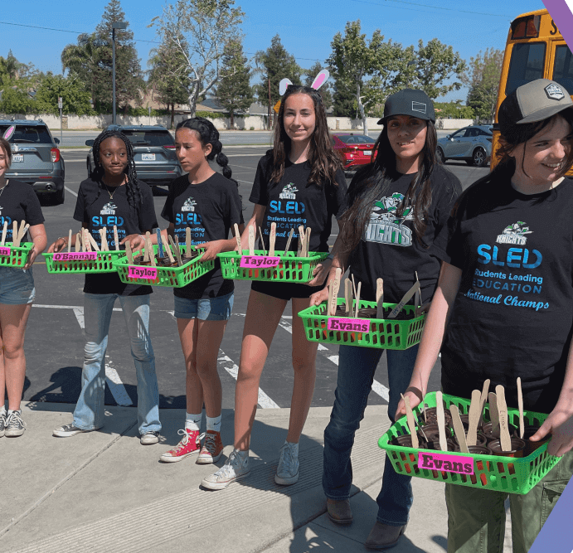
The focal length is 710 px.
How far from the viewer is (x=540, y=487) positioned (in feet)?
8.53

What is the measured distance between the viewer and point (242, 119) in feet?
53.7

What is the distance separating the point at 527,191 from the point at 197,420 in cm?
253

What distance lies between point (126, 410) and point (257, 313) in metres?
1.70

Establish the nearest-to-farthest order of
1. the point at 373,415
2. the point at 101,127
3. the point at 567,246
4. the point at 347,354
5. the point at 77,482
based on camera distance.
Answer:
the point at 567,246, the point at 347,354, the point at 77,482, the point at 373,415, the point at 101,127

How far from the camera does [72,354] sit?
6.05 m

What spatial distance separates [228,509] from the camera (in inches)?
144

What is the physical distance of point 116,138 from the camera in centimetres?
412

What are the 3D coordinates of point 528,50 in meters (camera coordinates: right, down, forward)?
(1.36, -1.27, 3.99)

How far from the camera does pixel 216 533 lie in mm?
3451

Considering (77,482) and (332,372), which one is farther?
(332,372)

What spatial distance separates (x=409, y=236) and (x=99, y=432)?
8.29ft

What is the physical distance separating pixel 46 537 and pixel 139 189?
79.2 inches

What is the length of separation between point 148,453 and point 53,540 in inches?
36.7

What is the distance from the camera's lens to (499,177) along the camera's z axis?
2503 mm

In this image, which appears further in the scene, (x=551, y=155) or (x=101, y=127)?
(x=101, y=127)

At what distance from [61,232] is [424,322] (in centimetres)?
921

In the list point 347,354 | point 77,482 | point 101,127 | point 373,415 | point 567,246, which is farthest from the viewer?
point 101,127

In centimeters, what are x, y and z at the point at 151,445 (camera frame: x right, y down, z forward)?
(-83, 104, 433)

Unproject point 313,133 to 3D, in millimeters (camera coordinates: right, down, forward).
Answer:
(132, -717, 3523)

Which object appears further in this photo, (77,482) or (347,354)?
(77,482)

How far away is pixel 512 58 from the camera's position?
4.16 metres

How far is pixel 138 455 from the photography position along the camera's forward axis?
4.20 m
